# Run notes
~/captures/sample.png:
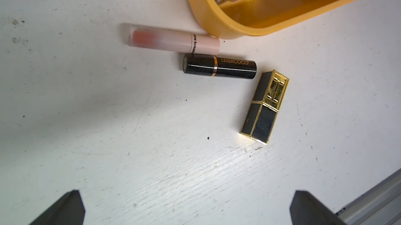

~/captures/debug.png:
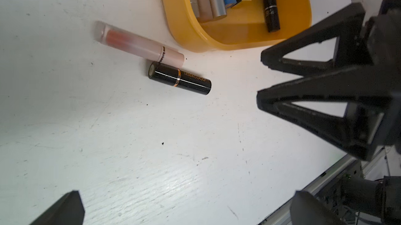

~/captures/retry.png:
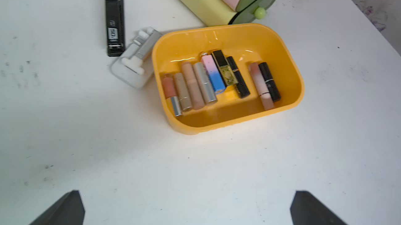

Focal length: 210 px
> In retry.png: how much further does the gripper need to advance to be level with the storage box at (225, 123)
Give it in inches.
7 inches
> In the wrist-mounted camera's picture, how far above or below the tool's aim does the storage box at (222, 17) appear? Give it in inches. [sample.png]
up 2 inches
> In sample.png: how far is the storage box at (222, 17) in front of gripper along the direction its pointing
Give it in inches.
4 inches
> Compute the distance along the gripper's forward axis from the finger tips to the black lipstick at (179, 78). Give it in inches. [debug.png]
6 inches
